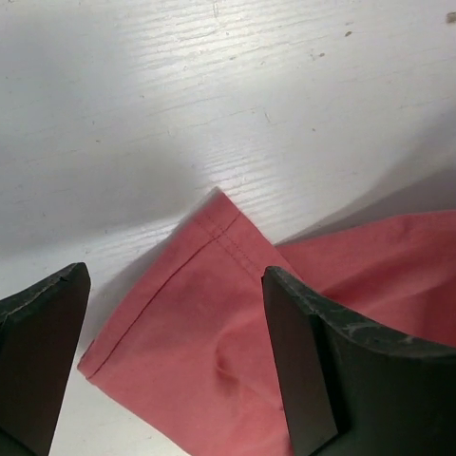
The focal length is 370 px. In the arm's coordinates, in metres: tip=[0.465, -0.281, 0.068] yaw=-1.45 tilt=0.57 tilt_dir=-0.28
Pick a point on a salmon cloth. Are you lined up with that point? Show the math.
Salmon cloth: pixel (180, 355)
Going straight down, the gripper lands at: (156, 233)
Gap right in the picture ≈ 0.009 m
Gap up in the picture ≈ -0.068 m
Picture right, in the arm's axes = (cos(yaw), sin(yaw)) = (cos(-1.45), sin(-1.45)) = (0.121, -0.993)
Picture up, in the arm's axes = (-sin(yaw), cos(yaw)) = (0.993, 0.121)
Move = gap right · picture right + gap up · picture up = 0.009 · (0.121, -0.993) + (-0.068) · (0.993, 0.121) = (-0.066, -0.017) m
New position = tip + move = (0.465, -0.281) + (-0.066, -0.017) = (0.399, -0.298) m
Length of the move = √((-0.066)² + (-0.017)²) = 0.068 m
Lined up (within 0.02 m)? 0.068 ≥ 0.02, so no
